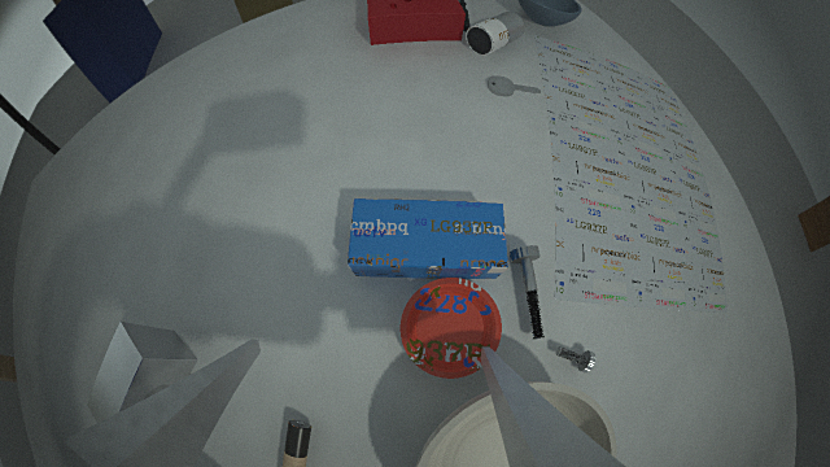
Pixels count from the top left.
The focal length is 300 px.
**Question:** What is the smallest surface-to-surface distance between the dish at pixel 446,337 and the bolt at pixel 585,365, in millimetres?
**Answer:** approximately 40 mm

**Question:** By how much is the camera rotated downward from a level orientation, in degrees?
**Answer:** approximately 70 deg

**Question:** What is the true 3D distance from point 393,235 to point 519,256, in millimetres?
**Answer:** approximately 76 mm

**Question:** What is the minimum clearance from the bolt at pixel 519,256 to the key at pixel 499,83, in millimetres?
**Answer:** approximately 143 mm

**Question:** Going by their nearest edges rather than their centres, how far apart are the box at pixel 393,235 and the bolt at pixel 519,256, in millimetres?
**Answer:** approximately 8 mm

